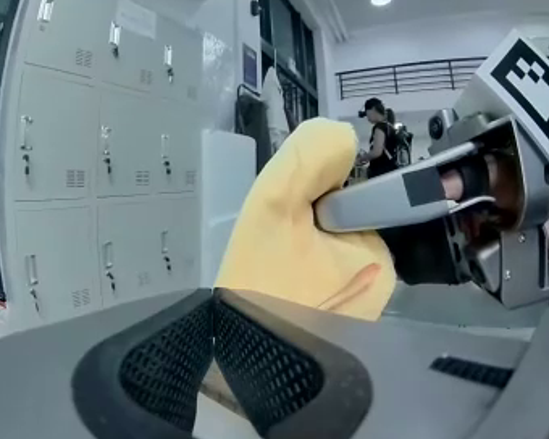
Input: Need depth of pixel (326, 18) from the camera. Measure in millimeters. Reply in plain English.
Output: About 4862mm.
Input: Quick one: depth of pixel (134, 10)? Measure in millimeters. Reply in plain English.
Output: 716mm.
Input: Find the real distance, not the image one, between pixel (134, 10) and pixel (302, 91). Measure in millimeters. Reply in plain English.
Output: 4392mm
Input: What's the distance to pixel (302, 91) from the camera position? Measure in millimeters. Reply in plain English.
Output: Roughly 4598mm.
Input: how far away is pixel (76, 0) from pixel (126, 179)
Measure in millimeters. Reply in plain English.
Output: Approximately 779mm.
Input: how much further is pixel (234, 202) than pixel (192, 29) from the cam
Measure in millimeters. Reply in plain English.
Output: My estimate is 494mm.
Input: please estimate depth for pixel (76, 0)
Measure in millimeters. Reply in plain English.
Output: Pixel (76, 0) sits about 482mm away.
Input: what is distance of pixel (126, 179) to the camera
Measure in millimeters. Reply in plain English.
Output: That's 869mm.
